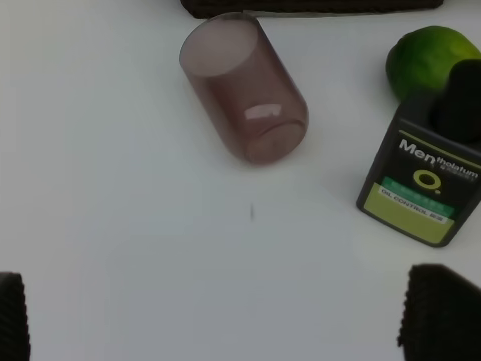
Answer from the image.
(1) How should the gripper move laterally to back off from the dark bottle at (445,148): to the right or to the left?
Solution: left
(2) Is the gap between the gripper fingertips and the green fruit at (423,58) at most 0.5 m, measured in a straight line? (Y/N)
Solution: Y
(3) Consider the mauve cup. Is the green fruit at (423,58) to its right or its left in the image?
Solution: right
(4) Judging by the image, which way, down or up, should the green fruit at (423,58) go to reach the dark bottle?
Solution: down
